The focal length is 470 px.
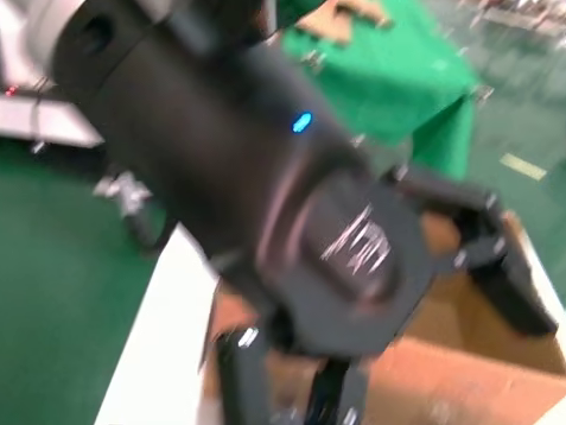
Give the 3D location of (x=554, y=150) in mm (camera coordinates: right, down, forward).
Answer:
(1715, -391, 3017)

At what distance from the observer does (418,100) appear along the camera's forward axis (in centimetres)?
141.7

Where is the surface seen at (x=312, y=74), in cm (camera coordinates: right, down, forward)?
(8.4, -39.7, 137.0)

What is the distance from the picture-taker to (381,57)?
1.451 meters

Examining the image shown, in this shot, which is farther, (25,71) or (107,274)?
(25,71)

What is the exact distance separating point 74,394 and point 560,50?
5.390 m

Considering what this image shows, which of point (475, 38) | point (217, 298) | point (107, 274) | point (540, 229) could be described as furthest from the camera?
point (475, 38)

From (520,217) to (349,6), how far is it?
135.0 cm

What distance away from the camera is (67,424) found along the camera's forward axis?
3.601 ft

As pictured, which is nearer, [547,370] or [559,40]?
[547,370]

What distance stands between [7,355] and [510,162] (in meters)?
2.686

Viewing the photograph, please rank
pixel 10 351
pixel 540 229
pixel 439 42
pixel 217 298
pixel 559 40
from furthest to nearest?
pixel 559 40, pixel 540 229, pixel 439 42, pixel 10 351, pixel 217 298

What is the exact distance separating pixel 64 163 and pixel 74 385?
1041mm

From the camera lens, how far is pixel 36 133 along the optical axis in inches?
72.60

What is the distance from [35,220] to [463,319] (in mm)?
1505

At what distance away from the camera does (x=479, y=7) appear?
17.017ft

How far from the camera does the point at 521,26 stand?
518.9 cm

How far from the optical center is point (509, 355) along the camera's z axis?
49.2 centimetres

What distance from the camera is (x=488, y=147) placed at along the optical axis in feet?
9.369

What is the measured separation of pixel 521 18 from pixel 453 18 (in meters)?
0.714

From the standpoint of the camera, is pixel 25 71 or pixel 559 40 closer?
pixel 25 71

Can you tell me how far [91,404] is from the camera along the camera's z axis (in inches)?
45.28

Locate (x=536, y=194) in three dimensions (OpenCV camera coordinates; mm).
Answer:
(1351, -96, 2530)
